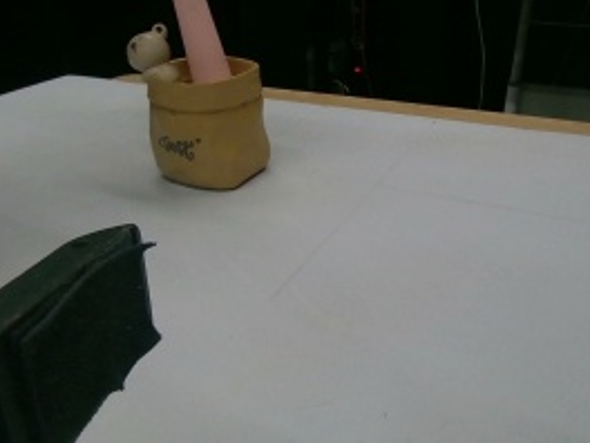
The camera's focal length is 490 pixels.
(1) Not the pixel distance, the real one: how far is the surface at (372, 343) from the handle at (197, 27)?
Solution: roughly 8.9 inches
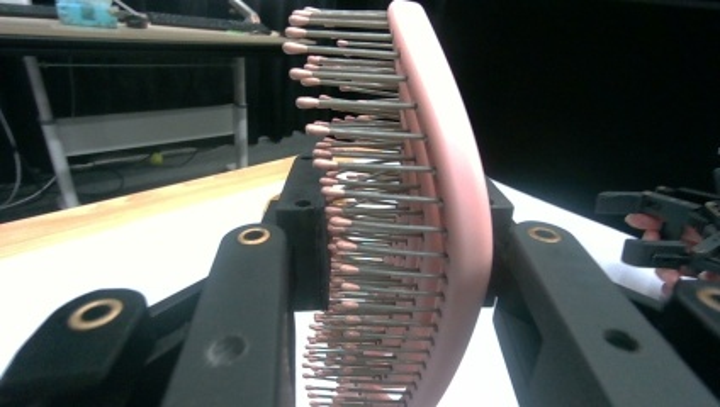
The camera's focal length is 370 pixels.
(2) Not the pixel distance, the real one: how far is the surface at (413, 63) from the pink hairbrush at (442, 204)?
Solution: roughly 1.2 inches
